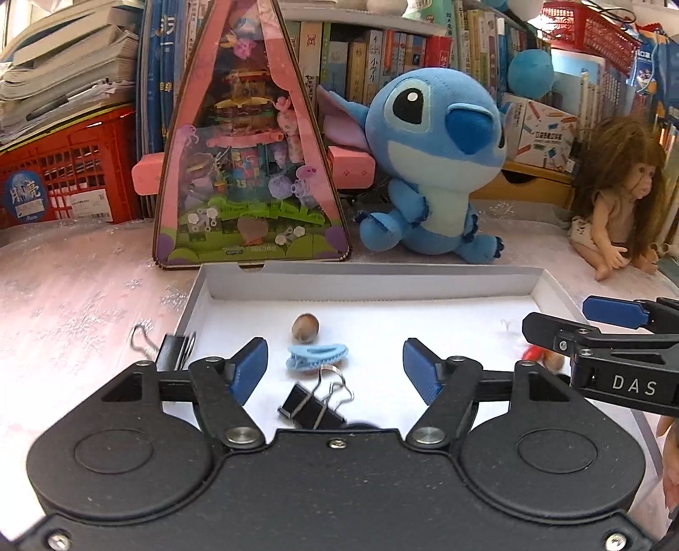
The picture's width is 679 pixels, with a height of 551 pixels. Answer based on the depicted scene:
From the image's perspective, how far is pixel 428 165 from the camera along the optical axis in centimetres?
25.4

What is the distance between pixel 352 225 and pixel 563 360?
0.764ft

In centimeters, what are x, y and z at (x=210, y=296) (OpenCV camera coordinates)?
(-9.7, 2.3, 22.8)

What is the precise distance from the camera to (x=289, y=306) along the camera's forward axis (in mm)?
235

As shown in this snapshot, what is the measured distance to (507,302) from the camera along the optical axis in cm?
25.8

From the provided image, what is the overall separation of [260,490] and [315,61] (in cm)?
37.8

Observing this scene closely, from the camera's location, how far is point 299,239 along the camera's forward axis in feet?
0.916

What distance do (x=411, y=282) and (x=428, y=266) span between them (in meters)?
0.019

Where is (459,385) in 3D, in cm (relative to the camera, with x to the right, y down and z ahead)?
(3.5, 3.4, 8.1)

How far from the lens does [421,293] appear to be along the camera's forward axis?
0.814ft

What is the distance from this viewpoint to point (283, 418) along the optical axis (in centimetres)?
16.2

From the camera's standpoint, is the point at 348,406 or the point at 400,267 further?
the point at 400,267

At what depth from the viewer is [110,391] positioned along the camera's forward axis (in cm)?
7.0

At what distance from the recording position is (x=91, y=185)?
28.0 cm

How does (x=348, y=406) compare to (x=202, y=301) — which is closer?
(x=348, y=406)

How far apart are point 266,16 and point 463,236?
26.2 centimetres

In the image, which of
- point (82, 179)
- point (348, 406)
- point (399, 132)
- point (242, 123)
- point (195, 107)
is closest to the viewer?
point (348, 406)

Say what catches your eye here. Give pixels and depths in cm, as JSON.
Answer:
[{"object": "pale tablecloth", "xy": [77, 297], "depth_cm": 20.9}, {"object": "blue plush", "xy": [433, 161], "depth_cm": 25.0}, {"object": "black binder clip", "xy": [174, 350], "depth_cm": 14.9}, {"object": "brown hazelnut", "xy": [306, 329], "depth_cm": 20.5}, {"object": "shallow white box", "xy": [365, 278], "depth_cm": 23.7}, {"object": "light blue hair clip", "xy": [317, 357], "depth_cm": 18.6}]
